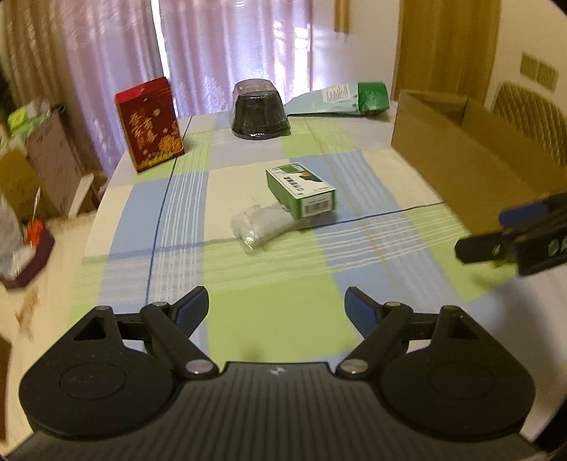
Question: Which is farther from the spot the photo was taken from, the dark bowl-shaped container seen at (259, 110) or the red box seen at (151, 122)?
Answer: the dark bowl-shaped container

Question: Estimate how far from the lens the checked tablecloth seen at (269, 284) is.
Answer: about 28.8 cm

Question: For this image, is the green carton seen at (301, 190) less than 20 cm away from the camera?
Answer: no

Question: What is the depth value of the surface at (138, 230)?
Answer: about 35.2 cm

Question: Along the viewing direction, how far away is the surface at (400, 287)?
Answer: about 27.6 cm

Question: Verify: the surface at (283, 337) has smaller depth from the camera than the surface at (211, 45).
Answer: yes

